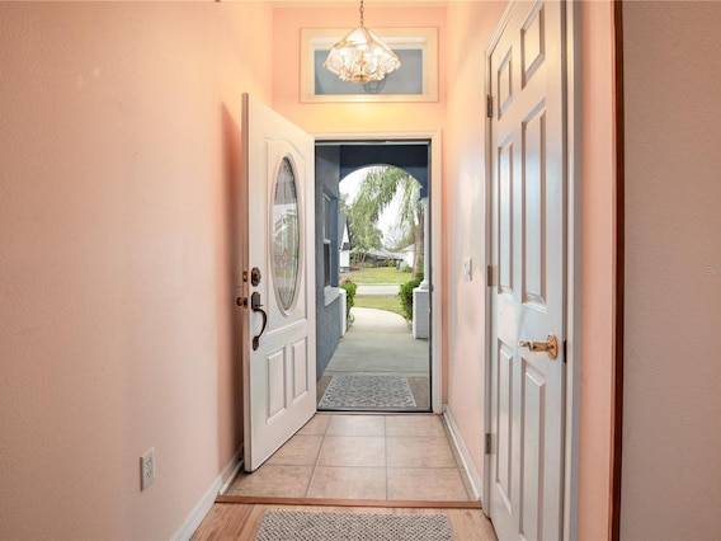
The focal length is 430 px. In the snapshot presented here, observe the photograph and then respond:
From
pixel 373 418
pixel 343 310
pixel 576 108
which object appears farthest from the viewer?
pixel 343 310

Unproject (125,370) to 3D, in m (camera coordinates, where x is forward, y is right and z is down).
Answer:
(1.31, -0.73, 0.31)

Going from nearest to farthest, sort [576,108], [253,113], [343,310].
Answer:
1. [576,108]
2. [253,113]
3. [343,310]

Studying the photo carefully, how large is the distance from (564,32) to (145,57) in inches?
51.3

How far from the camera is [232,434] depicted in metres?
2.29

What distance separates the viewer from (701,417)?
0.77 metres

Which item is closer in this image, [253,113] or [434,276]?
[253,113]

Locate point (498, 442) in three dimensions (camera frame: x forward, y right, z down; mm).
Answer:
(1778, 563, 706)

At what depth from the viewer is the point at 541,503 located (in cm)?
128

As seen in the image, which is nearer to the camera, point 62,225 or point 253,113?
point 62,225

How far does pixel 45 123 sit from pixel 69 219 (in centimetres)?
23

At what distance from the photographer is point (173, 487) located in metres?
1.62

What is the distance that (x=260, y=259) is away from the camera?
7.56 ft

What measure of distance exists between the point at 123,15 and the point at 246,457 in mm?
2031

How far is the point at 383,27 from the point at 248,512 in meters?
3.15

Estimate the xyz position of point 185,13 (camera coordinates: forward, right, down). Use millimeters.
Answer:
(1737, -721, -1059)

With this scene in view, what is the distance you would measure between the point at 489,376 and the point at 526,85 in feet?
3.79

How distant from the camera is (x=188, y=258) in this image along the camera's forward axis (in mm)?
1770

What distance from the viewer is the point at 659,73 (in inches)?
30.1

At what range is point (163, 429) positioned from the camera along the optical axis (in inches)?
61.0

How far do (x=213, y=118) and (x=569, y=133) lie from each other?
161 cm

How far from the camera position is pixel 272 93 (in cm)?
306

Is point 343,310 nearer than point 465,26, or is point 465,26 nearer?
point 465,26
